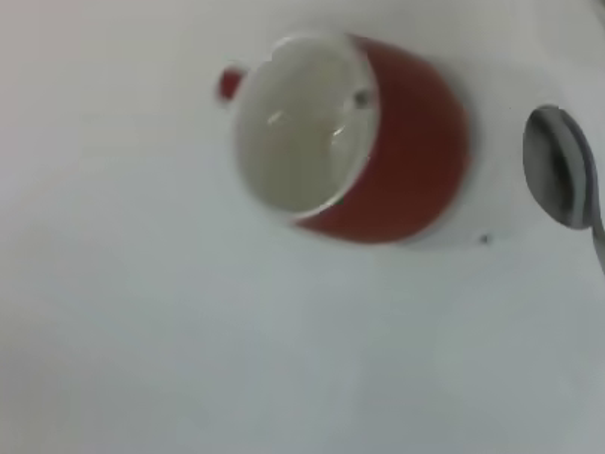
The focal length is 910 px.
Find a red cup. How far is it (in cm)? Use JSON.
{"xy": [315, 160], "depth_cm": 43.3}
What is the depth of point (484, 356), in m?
0.444
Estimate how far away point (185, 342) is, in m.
0.549
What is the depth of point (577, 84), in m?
0.418
